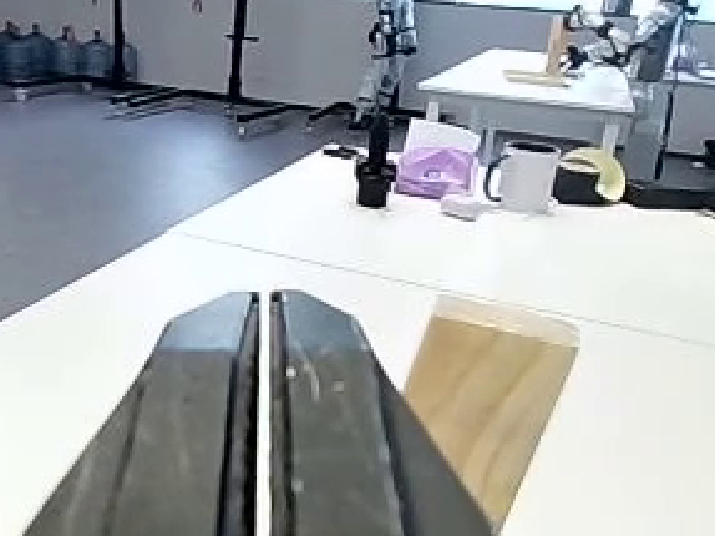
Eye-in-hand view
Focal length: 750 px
More than 180 cm between the camera and pixel (551,243)?
nope
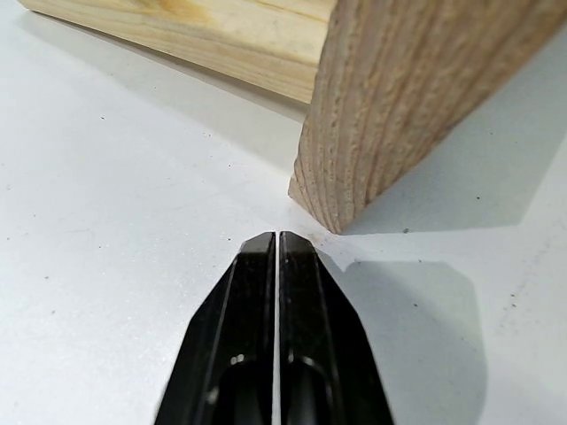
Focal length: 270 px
More than 7.7 cm between the camera and pixel (153,285)?
yep
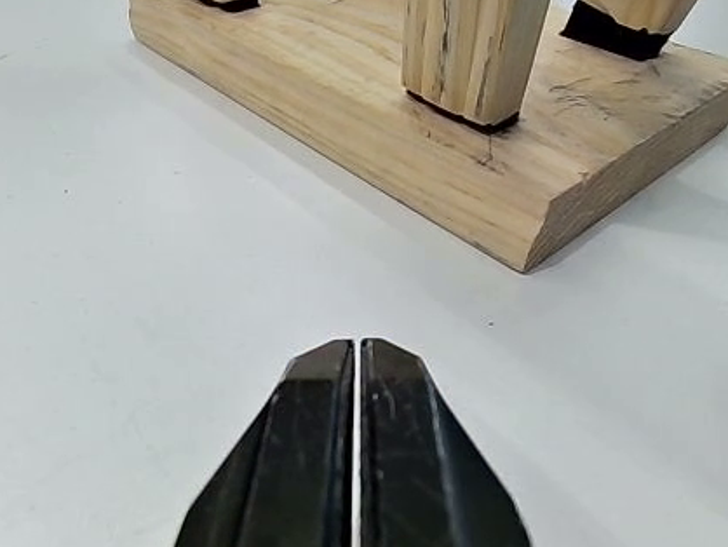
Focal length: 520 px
More than 20 cm between the camera and pixel (20,492)?
nope
